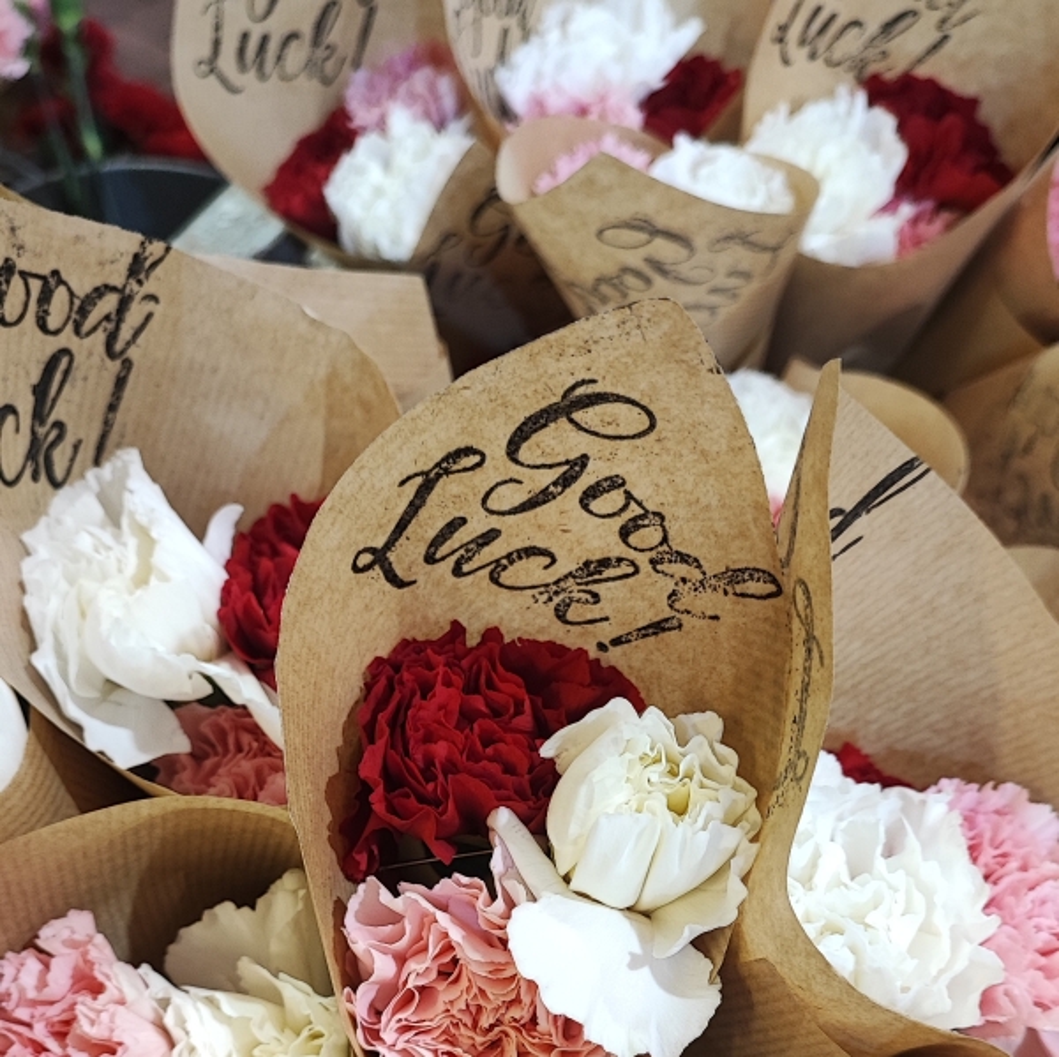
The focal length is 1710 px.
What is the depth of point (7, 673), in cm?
45.6
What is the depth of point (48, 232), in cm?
46.3
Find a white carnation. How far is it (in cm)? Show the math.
Position in the image: (131, 611)
Opposite edges: (92, 470), (170, 752)
Size in pixels = √((170 − 92)² + (752 − 470)²) = 293 px
Physical size ≈ 8.1 cm
Distance = focal length × physical size / size in pixels = 1710 × 8.1 / 293 = 47.3 cm
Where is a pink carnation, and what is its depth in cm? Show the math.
Position in the image: (225, 757)
Opposite edges: (163, 756), (285, 779)
Size in pixels = √((285 − 163)² + (779 − 756)²) = 124 px
Physical size ≈ 3.5 cm
Distance = focal length × physical size / size in pixels = 1710 × 3.5 / 124 = 48.3 cm
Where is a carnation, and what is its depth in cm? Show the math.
Position in the image: (463, 738)
Opposite edges: (343, 830), (583, 650)
Size in pixels = √((583 − 343)² + (830 − 650)²) = 300 px
Physical size ≈ 7.3 cm
Distance = focal length × physical size / size in pixels = 1710 × 7.3 / 300 = 41.6 cm
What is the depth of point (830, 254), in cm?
60.6
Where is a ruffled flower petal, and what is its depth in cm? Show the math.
Position in the image: (253, 939)
Opposite edges: (166, 962), (315, 925)
Size in pixels = √((315 − 166)² + (962 − 925)²) = 154 px
Physical size ≈ 4.1 cm
Distance = focal length × physical size / size in pixels = 1710 × 4.1 / 154 = 45.5 cm
